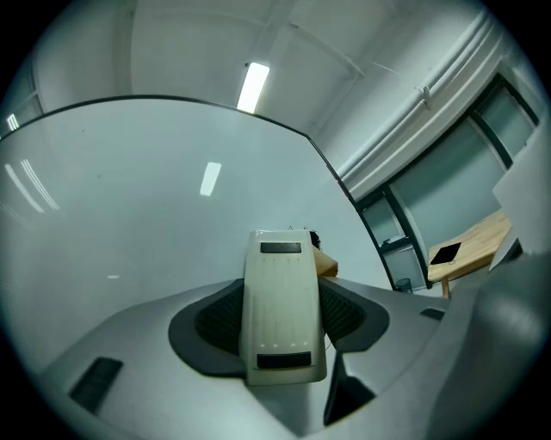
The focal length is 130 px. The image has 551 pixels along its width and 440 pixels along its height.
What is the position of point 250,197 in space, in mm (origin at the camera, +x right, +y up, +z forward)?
(-29, 24, 141)

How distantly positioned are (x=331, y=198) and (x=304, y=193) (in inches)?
3.23

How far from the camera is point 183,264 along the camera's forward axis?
78 millimetres

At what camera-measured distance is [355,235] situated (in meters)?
0.23

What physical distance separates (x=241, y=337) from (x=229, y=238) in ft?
0.25

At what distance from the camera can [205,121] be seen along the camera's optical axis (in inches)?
6.53

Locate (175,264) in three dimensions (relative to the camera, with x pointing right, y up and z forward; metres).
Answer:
(-0.071, -0.032, 0.075)

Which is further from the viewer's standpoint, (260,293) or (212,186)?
(212,186)

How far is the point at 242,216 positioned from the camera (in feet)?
0.41

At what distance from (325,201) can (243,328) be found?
219 mm

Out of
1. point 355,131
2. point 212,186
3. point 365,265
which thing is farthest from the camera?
point 355,131

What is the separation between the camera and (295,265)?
8.5cm

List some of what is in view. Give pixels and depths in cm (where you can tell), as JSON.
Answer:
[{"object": "board", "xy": [129, 189]}, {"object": "eraser", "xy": [280, 301], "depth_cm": 7.7}]

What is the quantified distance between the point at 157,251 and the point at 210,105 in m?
0.30

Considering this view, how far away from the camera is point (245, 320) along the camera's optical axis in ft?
0.23

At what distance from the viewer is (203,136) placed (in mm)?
149

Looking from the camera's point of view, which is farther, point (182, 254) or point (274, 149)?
point (274, 149)

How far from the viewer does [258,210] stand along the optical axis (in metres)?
0.14
